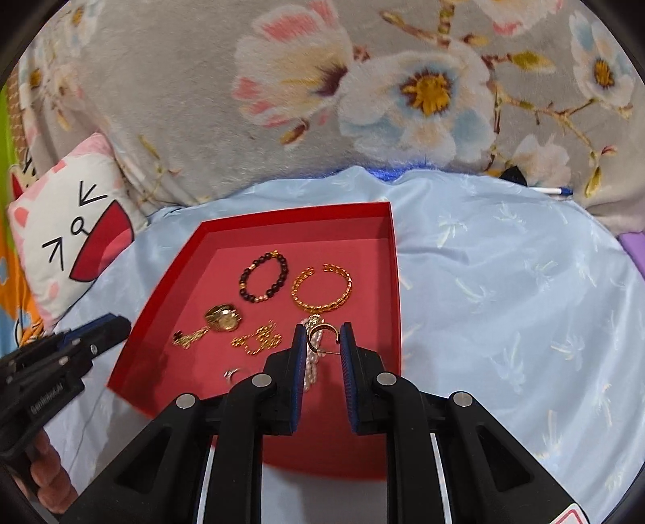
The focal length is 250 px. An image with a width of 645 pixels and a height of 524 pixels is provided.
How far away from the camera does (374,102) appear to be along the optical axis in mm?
266

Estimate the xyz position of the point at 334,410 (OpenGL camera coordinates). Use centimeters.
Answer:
(0.8, -10.2, -16.4)

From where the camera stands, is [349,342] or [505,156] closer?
[349,342]

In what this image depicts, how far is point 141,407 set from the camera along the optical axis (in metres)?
0.170

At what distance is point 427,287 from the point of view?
0.223 m

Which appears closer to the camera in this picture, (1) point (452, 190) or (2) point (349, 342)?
(2) point (349, 342)

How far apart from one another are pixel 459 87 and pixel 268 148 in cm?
29.4

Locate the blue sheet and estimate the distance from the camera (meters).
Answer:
(503, 282), 0.200 meters

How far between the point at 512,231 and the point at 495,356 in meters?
0.149

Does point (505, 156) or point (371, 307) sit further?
point (505, 156)

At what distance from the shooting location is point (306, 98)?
0.275 metres

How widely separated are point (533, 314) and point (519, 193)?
183 millimetres

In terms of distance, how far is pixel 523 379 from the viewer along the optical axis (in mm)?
141

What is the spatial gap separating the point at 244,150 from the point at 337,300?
0.972ft

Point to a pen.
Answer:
[552, 190]

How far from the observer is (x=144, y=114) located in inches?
11.26

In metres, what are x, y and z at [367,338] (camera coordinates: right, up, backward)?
(0.036, -0.056, -0.199)

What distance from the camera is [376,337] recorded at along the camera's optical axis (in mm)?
198

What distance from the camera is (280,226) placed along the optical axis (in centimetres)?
28.8
